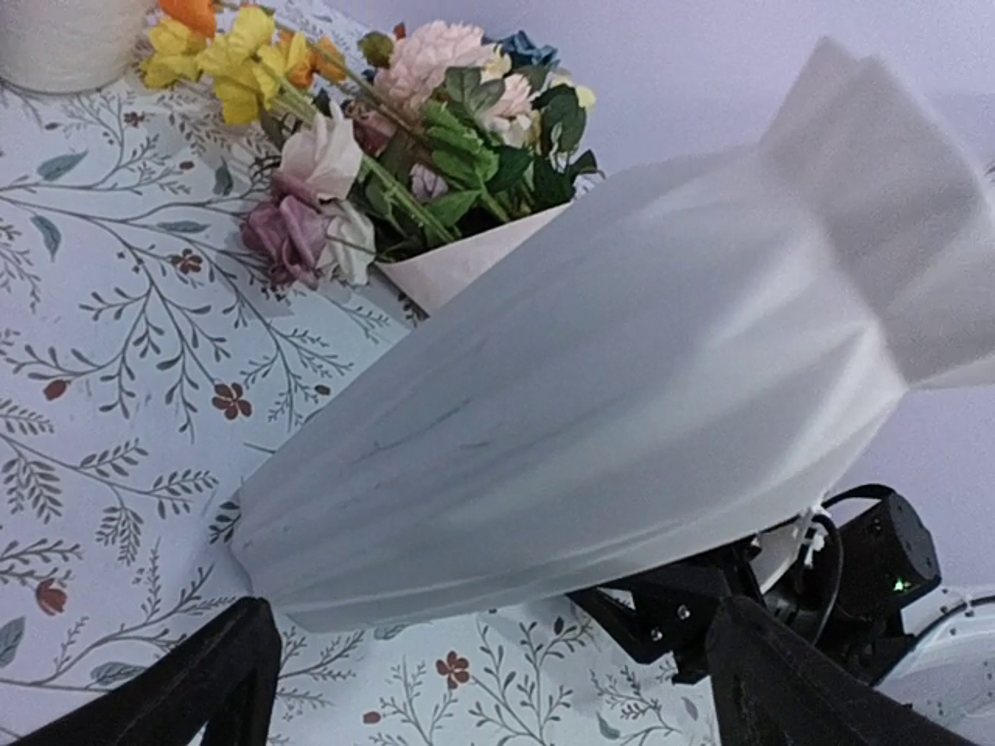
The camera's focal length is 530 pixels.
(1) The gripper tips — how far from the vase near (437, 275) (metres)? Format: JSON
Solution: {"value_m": 0.226}
